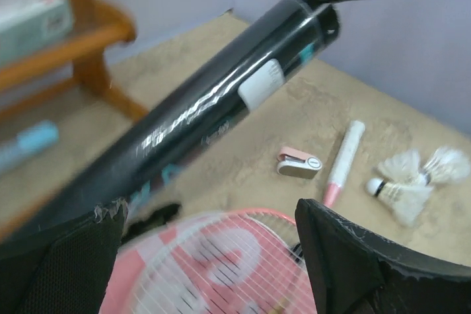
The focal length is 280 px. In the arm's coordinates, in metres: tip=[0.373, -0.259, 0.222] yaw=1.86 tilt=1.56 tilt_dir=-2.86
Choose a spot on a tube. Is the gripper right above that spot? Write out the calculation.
Tube: at (211, 109)
Going straight down, the gripper lands at: (197, 305)
Offset right in the picture ≈ -0.006 m (measured parallel to the ground, though from here the point appears right of the landing spot)
Offset up in the picture ≈ 0.118 m
Picture right, in the arm's axes = (cos(yaw), sin(yaw)) = (cos(1.86), sin(1.86)) = (-0.285, 0.958)
Picture up, in the arm's axes = (-sin(yaw), cos(yaw)) = (-0.958, -0.285)
Move = offset right · picture right + offset up · picture up = -0.006 · (-0.285, 0.958) + 0.118 · (-0.958, -0.285) = (-0.111, -0.039) m
New position = tip + move = (0.373, -0.259) + (-0.111, -0.039) = (0.262, -0.298) m
Length of the move = √((-0.111)² + (-0.039)²) = 0.118 m
Lined up (within 0.02 m)? 0.118 ≥ 0.02, so no
